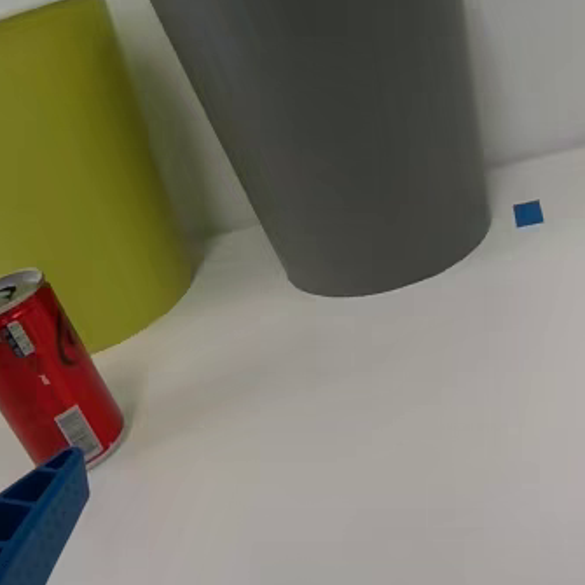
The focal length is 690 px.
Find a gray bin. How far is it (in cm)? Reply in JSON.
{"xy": [336, 95], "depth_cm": 38.6}
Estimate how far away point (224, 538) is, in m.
0.30
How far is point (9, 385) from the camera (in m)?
0.34
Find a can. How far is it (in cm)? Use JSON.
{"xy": [37, 392], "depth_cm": 34.4}
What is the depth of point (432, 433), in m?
0.32
